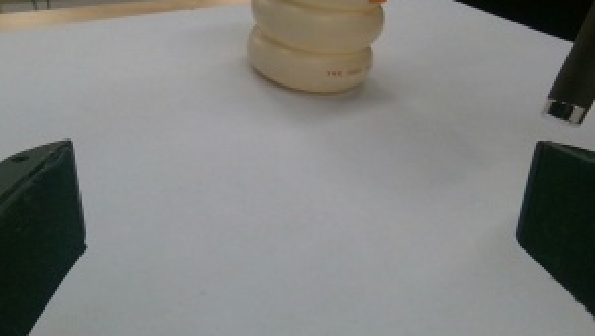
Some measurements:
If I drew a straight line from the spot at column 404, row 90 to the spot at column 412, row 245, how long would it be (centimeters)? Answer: 18.2
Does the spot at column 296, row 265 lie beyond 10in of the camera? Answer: no
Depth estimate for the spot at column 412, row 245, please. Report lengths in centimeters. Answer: 22.7
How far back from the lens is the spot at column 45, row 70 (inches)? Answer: 11.9
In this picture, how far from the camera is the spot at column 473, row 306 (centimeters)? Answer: 20.3
